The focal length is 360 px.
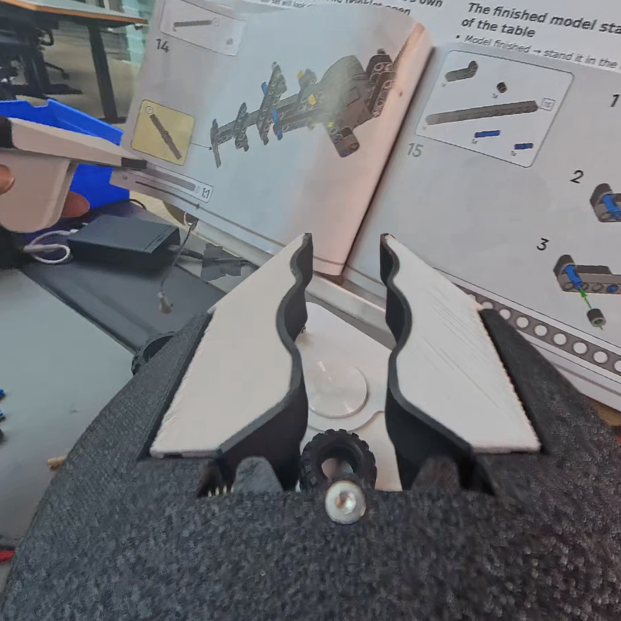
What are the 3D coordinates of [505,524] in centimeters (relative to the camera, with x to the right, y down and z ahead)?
(2.8, 2.9, 5.0)

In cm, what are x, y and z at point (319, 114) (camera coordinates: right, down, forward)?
(0.6, -10.7, 18.3)

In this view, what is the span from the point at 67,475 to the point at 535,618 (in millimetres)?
71

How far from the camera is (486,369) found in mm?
76

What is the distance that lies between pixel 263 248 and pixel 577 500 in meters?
0.177

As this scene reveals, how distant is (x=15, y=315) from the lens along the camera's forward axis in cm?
38.3

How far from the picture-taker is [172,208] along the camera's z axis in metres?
0.261

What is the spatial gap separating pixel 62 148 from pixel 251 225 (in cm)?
11.1

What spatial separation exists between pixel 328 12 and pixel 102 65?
3464 millimetres

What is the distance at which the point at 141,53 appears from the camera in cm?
450.3

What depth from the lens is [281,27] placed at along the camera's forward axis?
7.53 inches

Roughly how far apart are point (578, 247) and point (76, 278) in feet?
1.560

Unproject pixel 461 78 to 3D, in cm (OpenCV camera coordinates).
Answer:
(7.4, -11.3, 15.4)

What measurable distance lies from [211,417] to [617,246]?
166mm

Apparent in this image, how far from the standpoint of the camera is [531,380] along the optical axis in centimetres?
7.3

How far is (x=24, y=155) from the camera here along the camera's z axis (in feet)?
0.663

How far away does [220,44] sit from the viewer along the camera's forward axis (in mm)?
211

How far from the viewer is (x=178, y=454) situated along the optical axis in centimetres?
6.8
